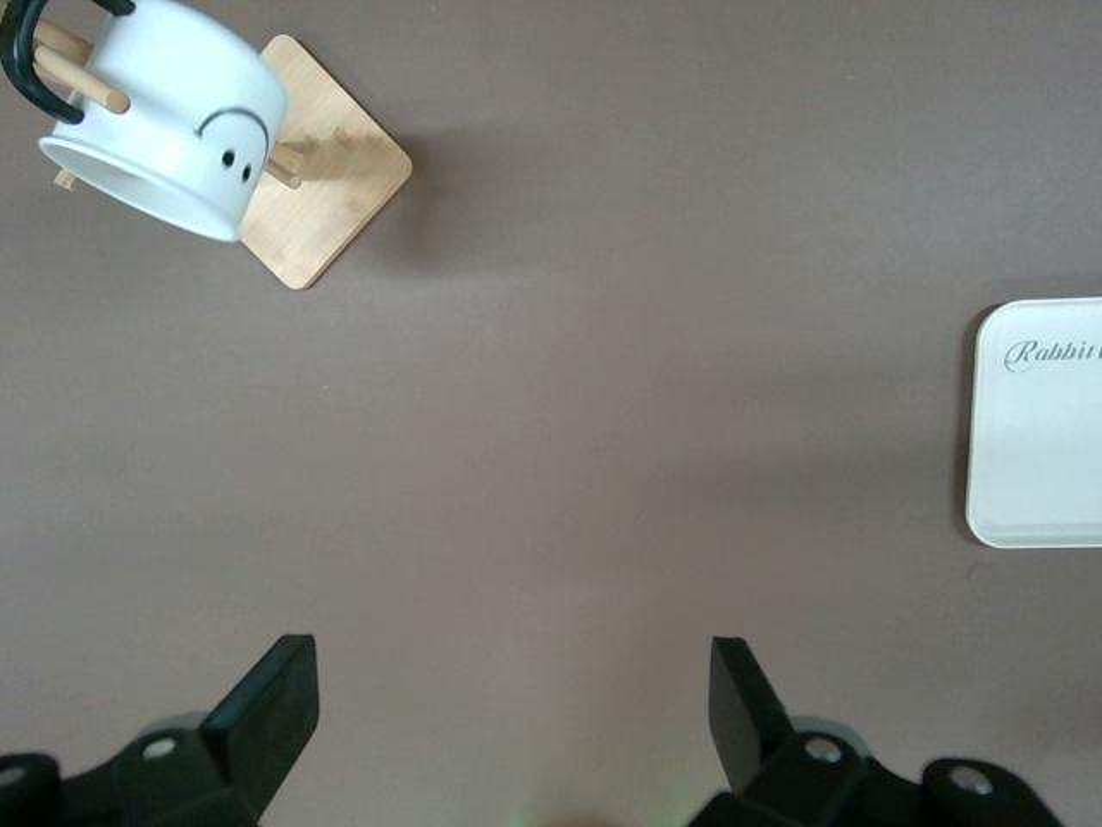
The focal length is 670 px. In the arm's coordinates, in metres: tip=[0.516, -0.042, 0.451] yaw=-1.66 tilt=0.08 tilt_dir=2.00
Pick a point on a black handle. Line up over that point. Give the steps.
Black handle: pixel (55, 107)
Going straight down, the gripper lands at: (581, 424)
Error right in the picture ≈ -0.217 m
Error up in the picture ≈ 0.186 m
Picture right, in the arm's axes = (cos(yaw), sin(yaw)) = (cos(-1.66), sin(-1.66)) = (-0.089, -0.996)
Picture up, in the arm's axes = (-sin(yaw), cos(yaw)) = (0.996, -0.089)
Move = error right * picture right + error up * picture up = -0.217 * (-0.089, -0.996) + 0.186 * (0.996, -0.089) = (0.205, 0.200) m
Goal = tip + move = (0.516, -0.042) + (0.205, 0.200) = (0.721, 0.158) m
Distance to move = sqrt(0.205^2 + 0.200^2) = 0.286 m
Lined up already (within 0.02 m)? 0.286 >= 0.02, so no
